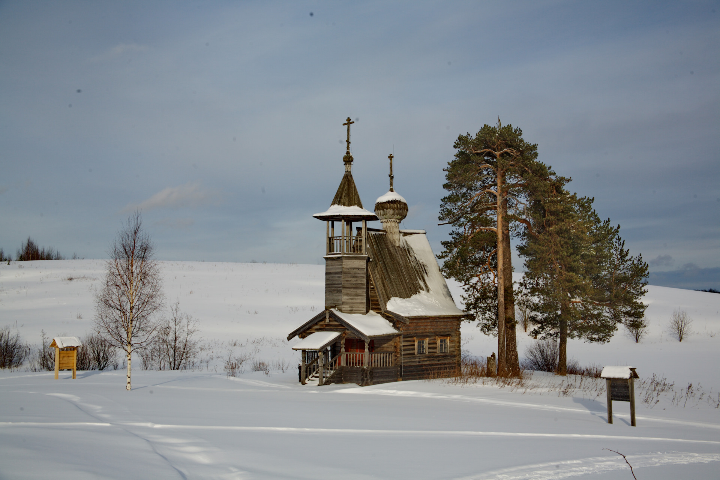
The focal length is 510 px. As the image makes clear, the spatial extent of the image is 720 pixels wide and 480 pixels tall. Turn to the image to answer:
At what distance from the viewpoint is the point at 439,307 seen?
95.0 ft

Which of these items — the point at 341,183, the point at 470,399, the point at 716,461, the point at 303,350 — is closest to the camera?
the point at 716,461

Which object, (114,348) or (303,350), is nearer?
(303,350)

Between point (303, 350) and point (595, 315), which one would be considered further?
point (595, 315)

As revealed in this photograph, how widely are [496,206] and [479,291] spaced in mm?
4943

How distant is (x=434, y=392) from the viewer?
66.6 feet

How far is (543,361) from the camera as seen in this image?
34.2 metres

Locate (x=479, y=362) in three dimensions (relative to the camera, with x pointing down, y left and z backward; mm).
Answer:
(8824, -8608, -36844)

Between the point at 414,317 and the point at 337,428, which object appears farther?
the point at 414,317

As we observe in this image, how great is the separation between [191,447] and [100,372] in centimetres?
2041

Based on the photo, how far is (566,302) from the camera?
88.1 ft

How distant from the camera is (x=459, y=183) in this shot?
28.0 m

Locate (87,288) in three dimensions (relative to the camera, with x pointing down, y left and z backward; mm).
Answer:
(5299, 29728, -55781)

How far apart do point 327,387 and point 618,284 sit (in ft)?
60.4

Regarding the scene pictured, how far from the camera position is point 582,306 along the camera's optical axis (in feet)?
93.6

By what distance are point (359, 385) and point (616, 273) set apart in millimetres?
17384

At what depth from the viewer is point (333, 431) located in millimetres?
11461

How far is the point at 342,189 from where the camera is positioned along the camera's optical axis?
27.7 metres

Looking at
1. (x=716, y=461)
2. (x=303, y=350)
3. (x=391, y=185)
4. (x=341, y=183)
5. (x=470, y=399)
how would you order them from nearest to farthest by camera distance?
(x=716, y=461) → (x=470, y=399) → (x=303, y=350) → (x=341, y=183) → (x=391, y=185)

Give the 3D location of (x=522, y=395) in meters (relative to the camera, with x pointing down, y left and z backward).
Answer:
(6.12, -6.39, -20.14)

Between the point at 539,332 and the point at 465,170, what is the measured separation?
35.4 ft

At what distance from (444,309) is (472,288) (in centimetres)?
203

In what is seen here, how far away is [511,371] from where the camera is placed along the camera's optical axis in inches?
1065
